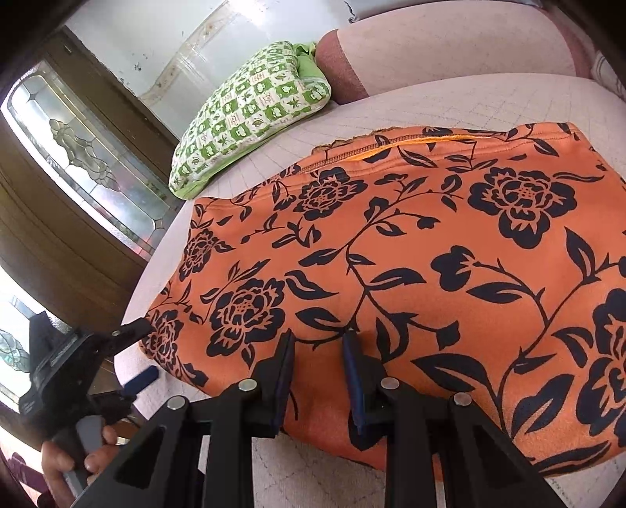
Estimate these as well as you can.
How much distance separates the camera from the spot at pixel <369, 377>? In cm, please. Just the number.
8.4
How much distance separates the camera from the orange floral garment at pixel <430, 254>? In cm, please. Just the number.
12.4
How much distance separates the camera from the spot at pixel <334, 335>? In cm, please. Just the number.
12.8
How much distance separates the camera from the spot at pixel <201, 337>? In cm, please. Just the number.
18.1
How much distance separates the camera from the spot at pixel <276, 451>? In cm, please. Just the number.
12.0
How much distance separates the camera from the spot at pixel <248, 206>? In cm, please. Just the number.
27.4
